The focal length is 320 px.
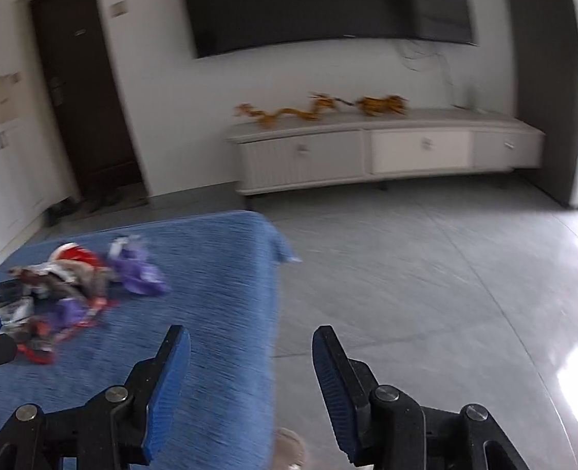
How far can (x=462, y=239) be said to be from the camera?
47.18 inches

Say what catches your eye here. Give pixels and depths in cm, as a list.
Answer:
- white cabinet (385, 152): 144.9 cm

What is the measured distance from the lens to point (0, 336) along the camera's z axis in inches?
5.03

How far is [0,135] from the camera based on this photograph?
4.904ft

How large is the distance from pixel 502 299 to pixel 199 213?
1491 millimetres

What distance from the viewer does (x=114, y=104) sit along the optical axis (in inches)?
78.78

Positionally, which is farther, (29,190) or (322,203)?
(29,190)

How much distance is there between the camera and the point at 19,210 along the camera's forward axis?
5.632 feet

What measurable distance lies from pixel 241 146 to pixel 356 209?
61.6 centimetres

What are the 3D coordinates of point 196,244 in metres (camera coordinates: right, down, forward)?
(-0.141, 0.014, 0.468)

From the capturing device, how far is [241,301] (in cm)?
34.9

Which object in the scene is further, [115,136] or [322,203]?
[115,136]

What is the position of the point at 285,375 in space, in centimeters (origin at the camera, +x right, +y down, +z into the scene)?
(-0.3, 35.9, 76.0)

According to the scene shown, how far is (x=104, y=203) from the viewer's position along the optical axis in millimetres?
2061

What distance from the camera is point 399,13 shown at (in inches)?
50.79

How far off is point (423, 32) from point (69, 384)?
1.93 m

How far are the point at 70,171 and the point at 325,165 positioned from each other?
2177 mm

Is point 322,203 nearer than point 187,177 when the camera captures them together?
Yes
